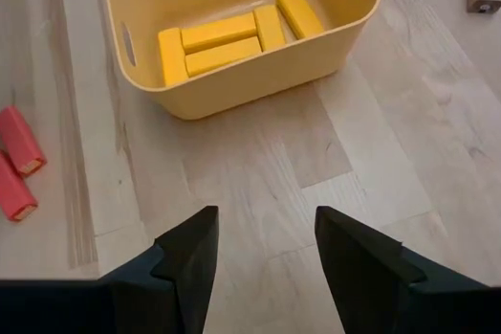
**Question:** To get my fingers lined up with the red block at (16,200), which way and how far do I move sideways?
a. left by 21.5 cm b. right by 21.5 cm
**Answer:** a. left by 21.5 cm

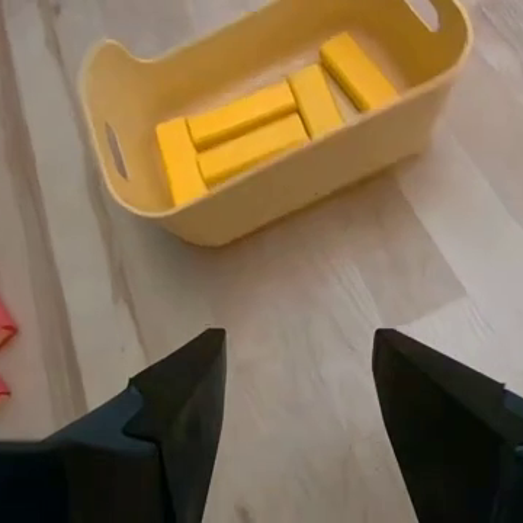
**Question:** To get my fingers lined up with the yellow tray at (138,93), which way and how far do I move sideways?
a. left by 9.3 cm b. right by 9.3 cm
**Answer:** a. left by 9.3 cm

